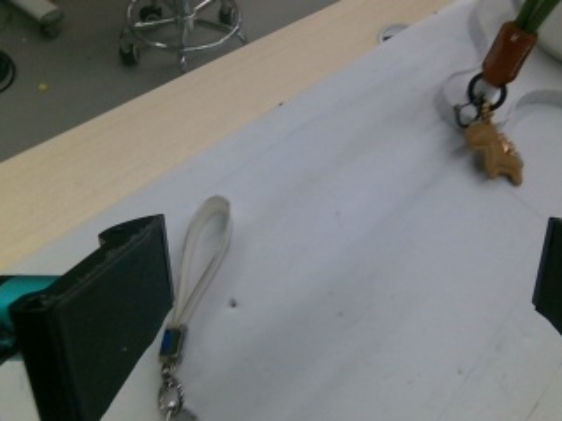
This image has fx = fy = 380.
Work out how far the surface at (x=199, y=35) is from the camera's viewpoint.
1) 17.9 in
2) 46.0 in
3) 28.7 in
4) 11.2 in
2
I want to know how far the surface at (x=533, y=269) is from the camera.
1) 3.7 in
2) 9.0 in
3) 5.8 in
4) 2.4 in
2
Tell me how far into the scene the surface at (x=7, y=97) sits, measured from the camera.
1) 42.6 in
2) 72.9 in
3) 213.7 in
4) 124.8 in
1
What is the distance between the camera and the surface at (x=308, y=225)?
1) 9.2 in
2) 16.8 in
3) 5.0 in
4) 30.7 in
1
